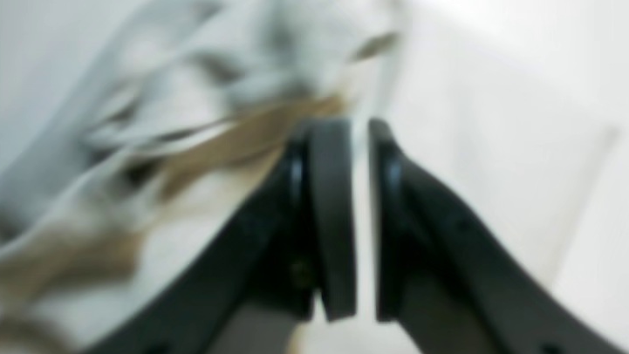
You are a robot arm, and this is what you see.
Input: Looking at this photo, what's the depth of pixel column 515, row 322? Report lengths in mm. Leave out the unit.
Output: 59
Input: is pixel column 415, row 222 more distant from the lens than pixel column 521, row 89
Output: Nope.
Input: How far is it from pixel column 594, row 284 over to pixel column 571, row 99? Report lengths in mm. Leave out the unit.
Output: 95
Input: Could you estimate how far pixel column 95, row 9 is from the camera? Report lengths in mm. Leave out the unit.
Output: 221
Input: What distance is pixel column 594, row 284 from the camera at? Report lengths in mm. Leave out the unit.
Output: 227
Input: How far does the camera sit from pixel column 605, row 23? Report lengths in mm. Leave out the unit.
Output: 244
